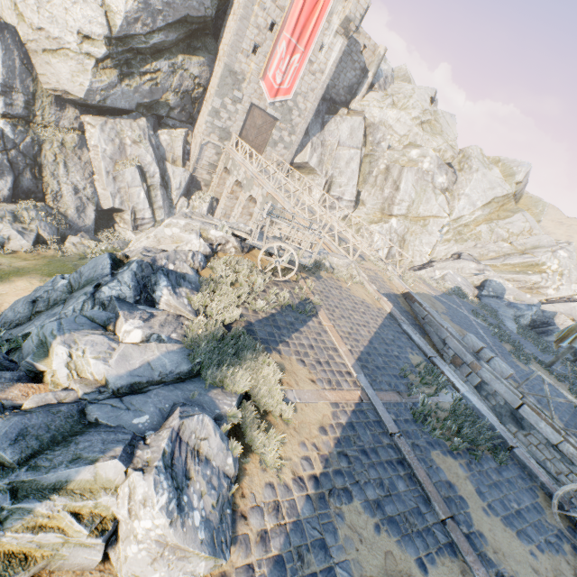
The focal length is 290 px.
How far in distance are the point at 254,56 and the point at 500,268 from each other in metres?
27.5

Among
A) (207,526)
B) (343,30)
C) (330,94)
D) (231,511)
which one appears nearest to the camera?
(207,526)

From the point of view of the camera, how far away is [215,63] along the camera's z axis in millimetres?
22891

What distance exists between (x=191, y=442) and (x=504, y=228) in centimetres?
3599

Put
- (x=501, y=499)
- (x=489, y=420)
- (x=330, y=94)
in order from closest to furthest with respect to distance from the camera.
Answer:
(x=501, y=499) → (x=489, y=420) → (x=330, y=94)

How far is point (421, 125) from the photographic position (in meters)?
32.2

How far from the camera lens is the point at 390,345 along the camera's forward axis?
898cm

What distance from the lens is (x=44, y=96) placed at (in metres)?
18.3

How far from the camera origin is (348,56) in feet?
92.8

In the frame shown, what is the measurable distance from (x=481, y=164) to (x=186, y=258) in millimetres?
35271

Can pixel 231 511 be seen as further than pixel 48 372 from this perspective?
No

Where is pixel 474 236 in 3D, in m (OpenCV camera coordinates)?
(18.99, -5.29, 29.42)

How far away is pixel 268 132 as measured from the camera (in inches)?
1044

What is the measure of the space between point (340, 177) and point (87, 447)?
32.4 metres

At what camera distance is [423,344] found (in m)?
9.98

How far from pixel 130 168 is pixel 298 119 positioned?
1548 centimetres

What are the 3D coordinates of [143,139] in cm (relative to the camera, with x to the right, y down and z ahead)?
(-1078, -1112, 2150)

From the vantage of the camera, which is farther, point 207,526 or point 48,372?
point 48,372

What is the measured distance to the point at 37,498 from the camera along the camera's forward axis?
2355 mm

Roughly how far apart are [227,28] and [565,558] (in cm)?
3112

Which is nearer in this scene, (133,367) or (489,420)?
(133,367)

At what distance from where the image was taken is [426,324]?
13.6 meters

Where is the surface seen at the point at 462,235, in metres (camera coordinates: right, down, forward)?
(17.93, -5.42, 29.66)
